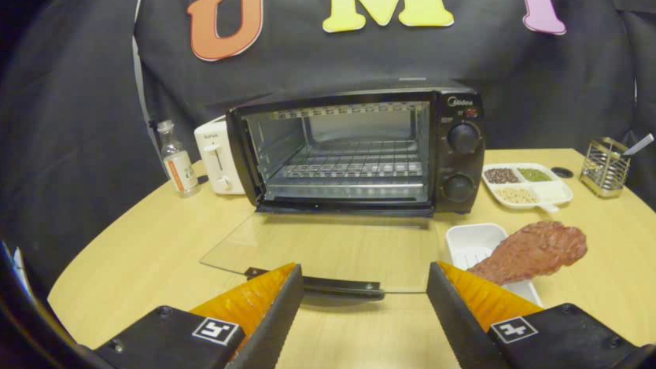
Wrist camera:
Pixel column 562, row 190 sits 0.297 metres from the camera.
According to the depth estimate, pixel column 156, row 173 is 0.861 metres from the camera.
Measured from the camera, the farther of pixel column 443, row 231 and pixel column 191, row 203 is pixel column 191, row 203.
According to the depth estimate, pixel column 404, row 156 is 0.438 metres from the camera.
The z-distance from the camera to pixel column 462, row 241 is 0.249 metres.
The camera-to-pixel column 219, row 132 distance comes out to 0.425 metres.
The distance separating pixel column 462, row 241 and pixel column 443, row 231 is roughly 0.060 metres.
